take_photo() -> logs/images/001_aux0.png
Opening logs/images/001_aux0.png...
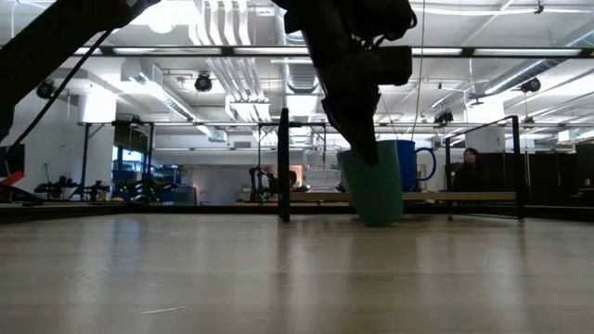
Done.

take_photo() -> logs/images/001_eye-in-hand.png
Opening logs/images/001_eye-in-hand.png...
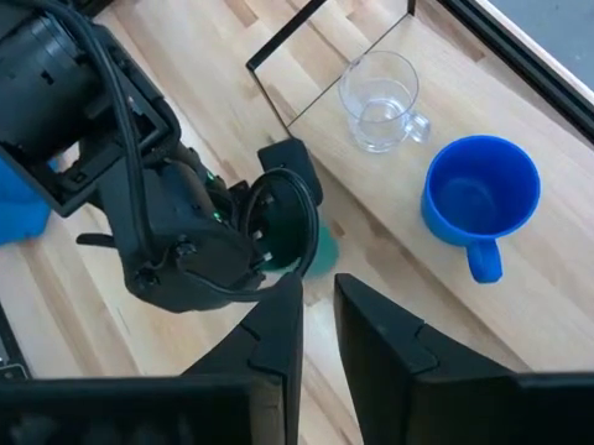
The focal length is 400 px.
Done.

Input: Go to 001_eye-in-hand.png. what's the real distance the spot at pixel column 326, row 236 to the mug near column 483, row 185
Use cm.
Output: ~17.8 centimeters
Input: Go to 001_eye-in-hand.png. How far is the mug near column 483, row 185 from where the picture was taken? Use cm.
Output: ~40.5 centimeters
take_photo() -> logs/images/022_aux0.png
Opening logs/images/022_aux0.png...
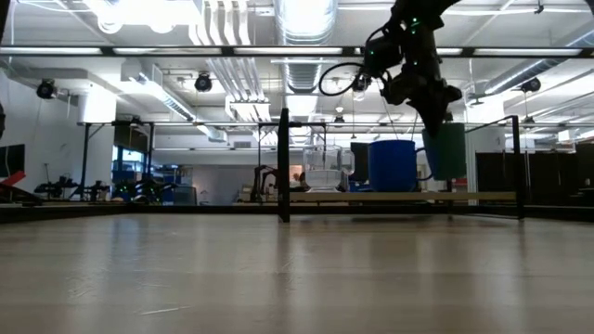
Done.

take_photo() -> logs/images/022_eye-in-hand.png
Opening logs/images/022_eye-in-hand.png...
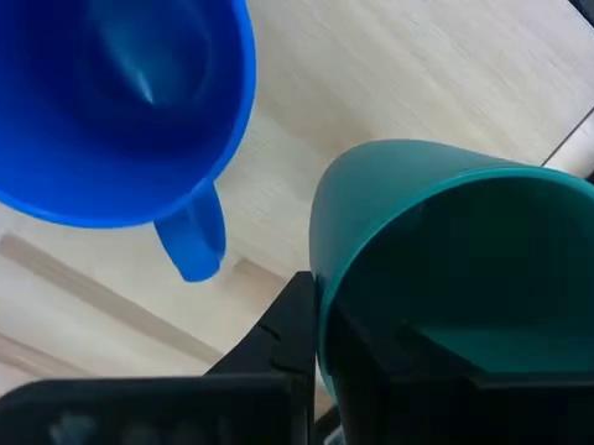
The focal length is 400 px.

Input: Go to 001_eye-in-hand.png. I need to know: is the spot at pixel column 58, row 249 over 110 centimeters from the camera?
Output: no
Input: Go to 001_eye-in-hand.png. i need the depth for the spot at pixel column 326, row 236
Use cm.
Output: ~48.5 centimeters
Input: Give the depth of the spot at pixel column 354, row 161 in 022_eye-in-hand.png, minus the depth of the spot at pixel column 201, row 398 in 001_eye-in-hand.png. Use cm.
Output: 11.1 centimeters
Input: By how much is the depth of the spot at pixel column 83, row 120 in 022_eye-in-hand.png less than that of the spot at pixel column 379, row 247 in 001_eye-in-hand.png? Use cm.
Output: 31.0 centimeters
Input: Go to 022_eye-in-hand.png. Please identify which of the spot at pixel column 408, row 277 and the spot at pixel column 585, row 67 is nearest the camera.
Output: the spot at pixel column 408, row 277
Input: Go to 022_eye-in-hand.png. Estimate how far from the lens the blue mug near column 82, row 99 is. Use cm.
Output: ~16.8 centimeters
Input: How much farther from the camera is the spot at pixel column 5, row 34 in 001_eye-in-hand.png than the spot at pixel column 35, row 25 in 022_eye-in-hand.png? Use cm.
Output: 4.3 centimeters
